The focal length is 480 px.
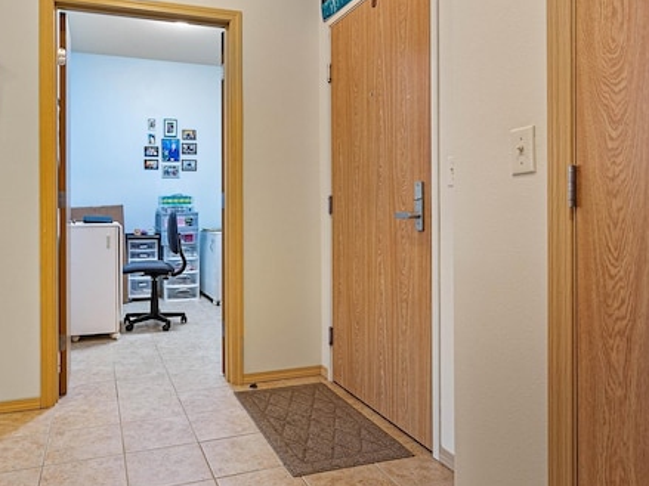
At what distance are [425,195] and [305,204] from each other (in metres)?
1.03

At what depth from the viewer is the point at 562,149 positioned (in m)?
1.10

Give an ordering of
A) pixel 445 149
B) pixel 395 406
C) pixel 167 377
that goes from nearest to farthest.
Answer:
pixel 445 149
pixel 395 406
pixel 167 377

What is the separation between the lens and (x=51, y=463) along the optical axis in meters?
1.86

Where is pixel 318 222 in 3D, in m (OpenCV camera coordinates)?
(-0.05, -0.13, 3.00)

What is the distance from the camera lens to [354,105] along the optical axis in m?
2.58

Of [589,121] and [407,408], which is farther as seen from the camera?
[407,408]

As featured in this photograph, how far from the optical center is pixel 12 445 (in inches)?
78.2

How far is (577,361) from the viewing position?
111 cm

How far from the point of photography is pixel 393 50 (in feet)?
7.32

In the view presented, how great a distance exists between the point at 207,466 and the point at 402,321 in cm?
103

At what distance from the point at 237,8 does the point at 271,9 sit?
211mm

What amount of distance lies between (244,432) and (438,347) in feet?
3.10

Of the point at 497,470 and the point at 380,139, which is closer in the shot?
the point at 497,470

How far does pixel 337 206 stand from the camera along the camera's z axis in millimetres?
2795

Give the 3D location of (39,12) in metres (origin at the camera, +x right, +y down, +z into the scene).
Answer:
(-1.46, -1.18, 2.26)

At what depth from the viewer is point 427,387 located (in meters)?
2.10

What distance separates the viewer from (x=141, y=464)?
1878mm

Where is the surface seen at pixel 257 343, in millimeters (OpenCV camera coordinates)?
(-402, 591, 2858)

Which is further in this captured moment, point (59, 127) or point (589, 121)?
point (59, 127)

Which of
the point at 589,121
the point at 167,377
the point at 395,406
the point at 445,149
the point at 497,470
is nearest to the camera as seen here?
the point at 589,121

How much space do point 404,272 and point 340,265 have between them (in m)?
0.61

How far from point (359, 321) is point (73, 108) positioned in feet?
14.2
